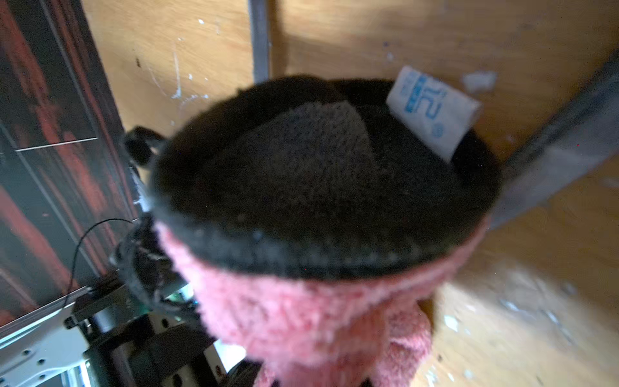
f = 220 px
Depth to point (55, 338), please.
27.5 centimetres
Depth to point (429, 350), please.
10.1 centimetres
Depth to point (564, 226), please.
6.1 centimetres
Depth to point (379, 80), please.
8.0 centimetres
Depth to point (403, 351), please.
9.5 centimetres
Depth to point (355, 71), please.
8.6 centimetres
